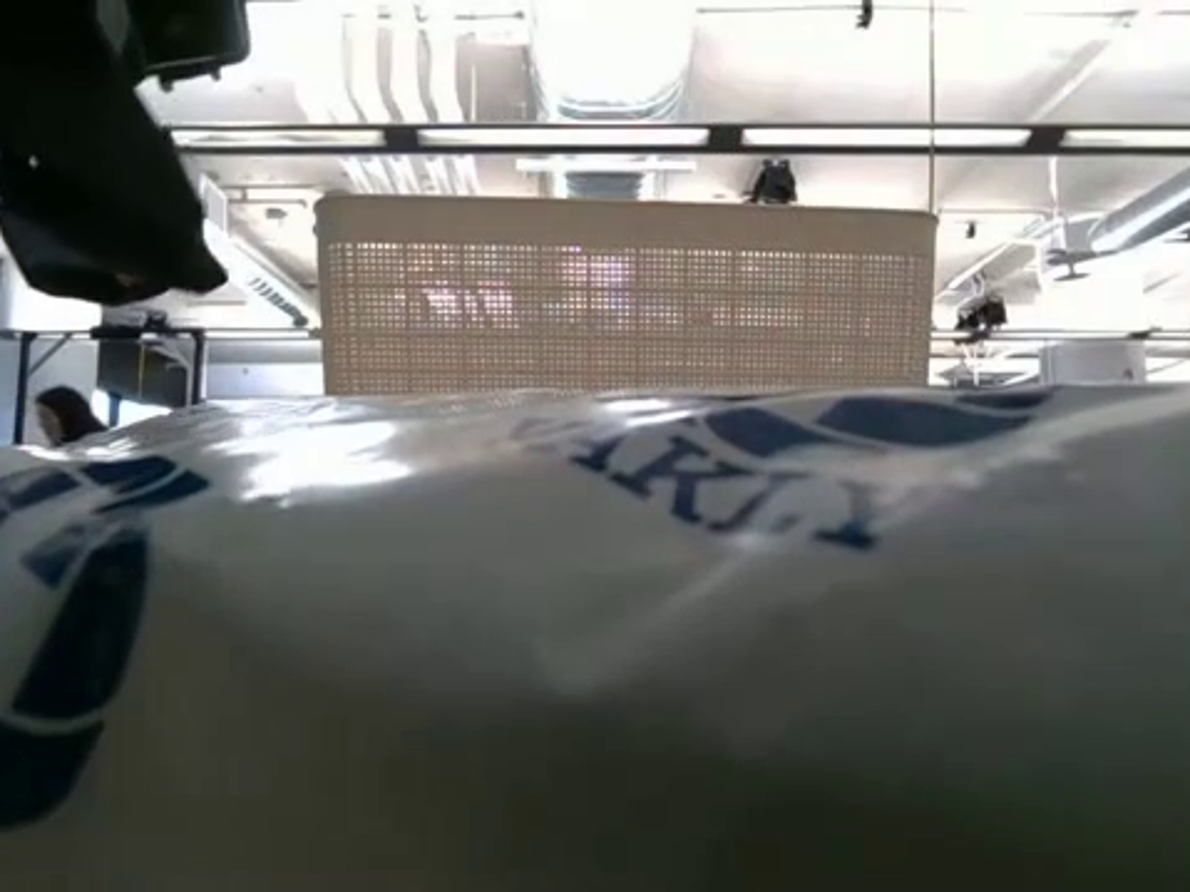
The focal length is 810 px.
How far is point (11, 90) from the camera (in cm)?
20.2
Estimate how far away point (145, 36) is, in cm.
27.6
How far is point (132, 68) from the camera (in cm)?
28.2
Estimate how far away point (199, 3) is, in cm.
27.6
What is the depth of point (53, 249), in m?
0.25
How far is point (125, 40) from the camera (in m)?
0.28
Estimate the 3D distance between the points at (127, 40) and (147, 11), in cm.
1.3
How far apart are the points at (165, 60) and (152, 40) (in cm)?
0.8
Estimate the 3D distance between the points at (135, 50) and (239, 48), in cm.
3.4
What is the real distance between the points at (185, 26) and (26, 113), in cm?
9.9
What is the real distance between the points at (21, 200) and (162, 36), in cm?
7.9
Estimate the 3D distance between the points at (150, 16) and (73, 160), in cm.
9.7
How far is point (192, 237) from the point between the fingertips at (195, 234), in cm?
1.7
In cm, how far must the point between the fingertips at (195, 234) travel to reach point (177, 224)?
2.3
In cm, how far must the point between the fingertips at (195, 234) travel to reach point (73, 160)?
3.2
